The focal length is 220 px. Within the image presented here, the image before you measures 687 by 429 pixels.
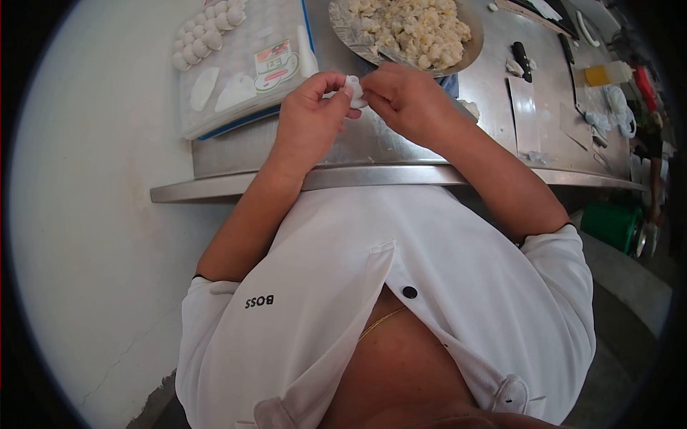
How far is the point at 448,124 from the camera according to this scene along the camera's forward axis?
20.0 centimetres

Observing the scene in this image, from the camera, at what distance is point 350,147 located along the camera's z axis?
0.42 m

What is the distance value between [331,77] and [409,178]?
0.16 meters

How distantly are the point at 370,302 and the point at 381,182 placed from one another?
172mm

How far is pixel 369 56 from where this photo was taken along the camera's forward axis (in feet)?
1.03

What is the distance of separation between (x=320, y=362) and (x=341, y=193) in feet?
0.63

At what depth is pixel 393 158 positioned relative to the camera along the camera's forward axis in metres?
0.42

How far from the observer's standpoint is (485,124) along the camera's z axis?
0.39 metres

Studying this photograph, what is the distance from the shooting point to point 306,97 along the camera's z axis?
0.21 m

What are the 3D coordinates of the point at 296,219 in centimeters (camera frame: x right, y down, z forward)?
(-6.1, 1.5, 25.9)

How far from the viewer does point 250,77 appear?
31.1 centimetres

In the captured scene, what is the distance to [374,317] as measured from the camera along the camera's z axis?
0.488ft

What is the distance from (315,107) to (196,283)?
28.1cm

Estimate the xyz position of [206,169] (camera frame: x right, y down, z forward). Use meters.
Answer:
(-0.341, -0.091, 0.451)

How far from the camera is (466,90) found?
373mm

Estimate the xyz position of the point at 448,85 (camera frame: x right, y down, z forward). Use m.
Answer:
(0.208, -0.248, 0.363)
